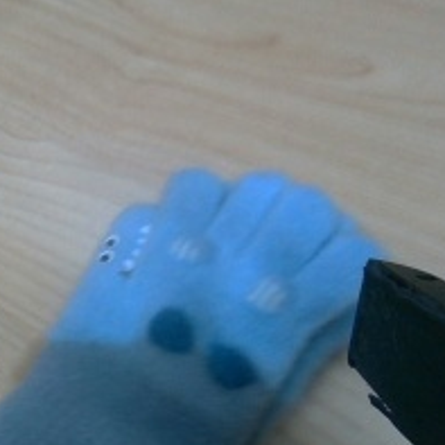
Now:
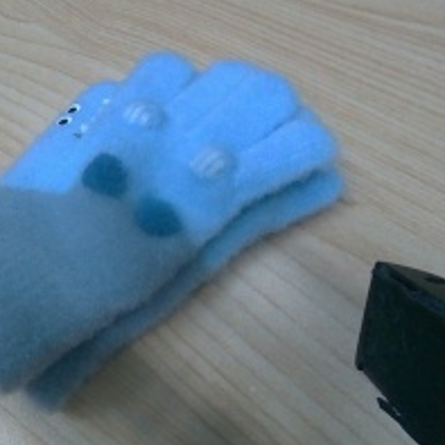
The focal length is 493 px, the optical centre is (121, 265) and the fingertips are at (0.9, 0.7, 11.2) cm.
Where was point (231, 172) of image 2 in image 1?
[293, 304]
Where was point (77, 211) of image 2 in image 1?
[150, 369]
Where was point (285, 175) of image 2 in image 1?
[346, 298]
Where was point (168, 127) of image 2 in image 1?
[217, 257]
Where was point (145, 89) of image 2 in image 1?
[184, 215]
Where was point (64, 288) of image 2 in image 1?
out of view
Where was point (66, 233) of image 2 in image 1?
[144, 398]
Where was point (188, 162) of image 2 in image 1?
[247, 296]
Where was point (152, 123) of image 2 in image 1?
[202, 257]
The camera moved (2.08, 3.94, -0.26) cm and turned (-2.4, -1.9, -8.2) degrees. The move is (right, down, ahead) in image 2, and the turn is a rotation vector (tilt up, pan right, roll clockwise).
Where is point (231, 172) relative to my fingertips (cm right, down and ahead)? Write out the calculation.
In image 1: (293, 304)
Lens distortion: small
Corrected for the turn = (293, 304) rotated by (2.4, 1.9, 8.2) degrees = (305, 309)
Disparity in y = 309 - 172 = 137 px
Pixels from centre = 309 - 265 = 44 px
Depth = (focal length · move down - pixels from centre · move ahead) / disparity = (493 · 3.94 - 44 · (-0.26)) / 137 = (1942.42 - (-11.44)) / 137 = 1953.86 / 137 = 14.3 cm
Right of the camera = (x - centre x) · depth / focal length = (231 - 121) · 14.3 / 493 = 3.2 cm
Down from the camera = (y - centre y) · depth / focal length = (172 - 265) · 14.3 / 493 = -2.7 cm
From the fingertips = (right, down, depth) - fingertips = (3.2, -2.7, 14.3) - (0.9, 0.7, 11.2) = (2.3, -3.4, 3.1) cm
If I closed now, would that point be between the fingertips? no
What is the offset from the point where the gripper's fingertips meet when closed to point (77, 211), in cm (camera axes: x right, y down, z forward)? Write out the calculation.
In image 1: (150, 369)
Lens distortion: small
Corrected for the turn = (150, 369) rotated by (2.4, 1.9, 8.2) degrees = (153, 352)
Disparity in y = 352 - 211 = 141 px
Pixels from centre = 352 - 265 = 87 px
Depth = (focal length · move down - pixels from centre · move ahead) / disparity = (493 · 3.94 - 87 · (-0.26)) / 141 = (1942.42 - (-22.62)) / 141 = 1965.04 / 141 = 13.9 cm
Right of the camera = (x - centre x) · depth / focal length = (77 - 121) · 13.9 / 493 = -1.2 cm
Down from the camera = (y - centre y) · depth / focal length = (211 - 265) · 13.9 / 493 = -1.5 cm
From the fingertips = (right, down, depth) - fingertips = (-1.2, -1.5, 13.9) - (0.9, 0.7, 11.2) = (-2.1, -2.2, 2.7) cm
If I closed now, would that point be between the fingertips? no
